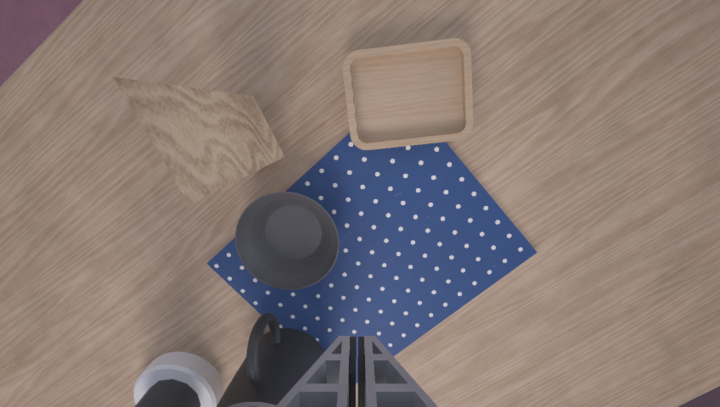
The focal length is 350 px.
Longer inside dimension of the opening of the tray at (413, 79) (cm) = 9.2
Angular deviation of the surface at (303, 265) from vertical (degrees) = 39
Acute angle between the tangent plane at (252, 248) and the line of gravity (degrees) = 36
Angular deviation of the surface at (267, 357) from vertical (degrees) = 3
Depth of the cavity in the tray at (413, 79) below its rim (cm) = 0.9
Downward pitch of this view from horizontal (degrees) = 75
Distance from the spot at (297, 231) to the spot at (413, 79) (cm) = 17.4
